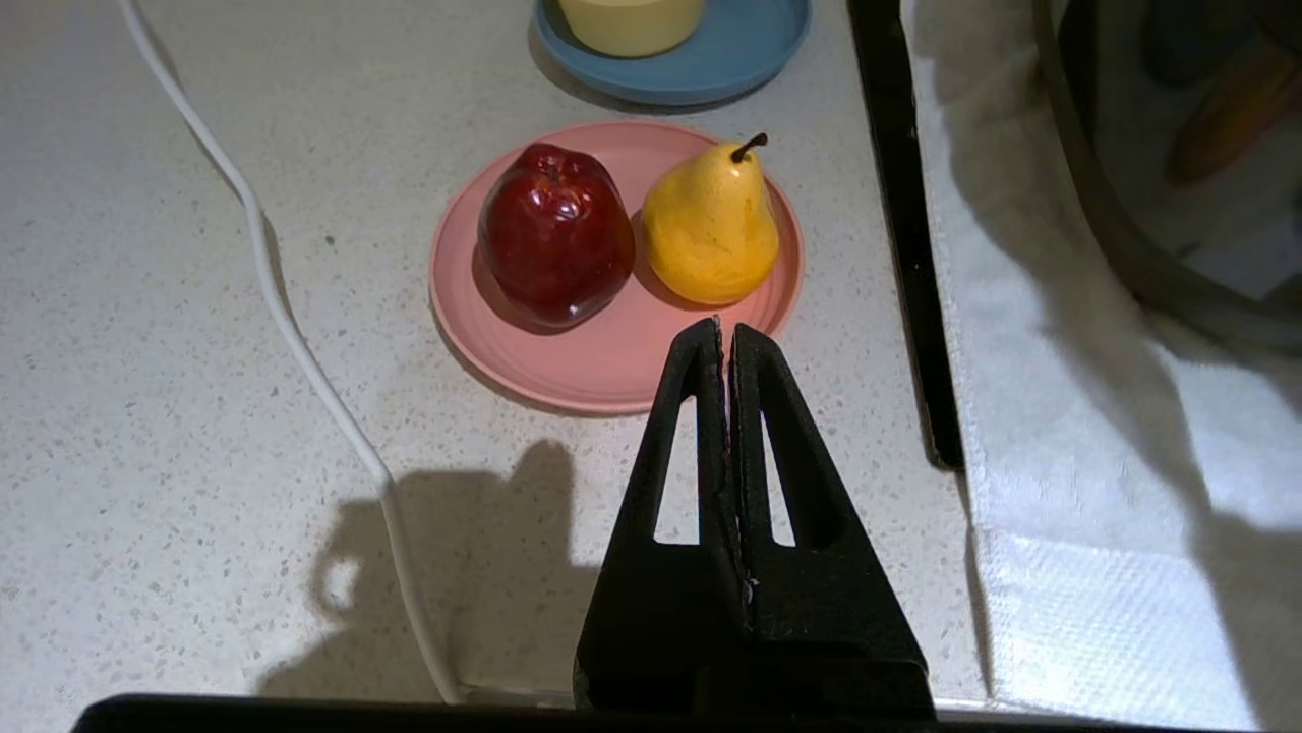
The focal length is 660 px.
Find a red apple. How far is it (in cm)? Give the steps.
Position in the image: (555, 234)
Edges: (498, 180), (618, 290)
Apparent size = √((618 - 498)² + (290 - 180)²) = 163 px
Physical size ≈ 7.5 cm
Distance from the camera = focal length × physical size / apparent size = 660 × 7.5 / 163 = 30.4 cm
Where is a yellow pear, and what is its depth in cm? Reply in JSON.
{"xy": [711, 223], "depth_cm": 30.6}
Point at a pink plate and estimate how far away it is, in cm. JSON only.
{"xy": [600, 361], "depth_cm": 34.6}
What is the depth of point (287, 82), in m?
0.465
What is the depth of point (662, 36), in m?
0.460
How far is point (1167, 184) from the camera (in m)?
0.299
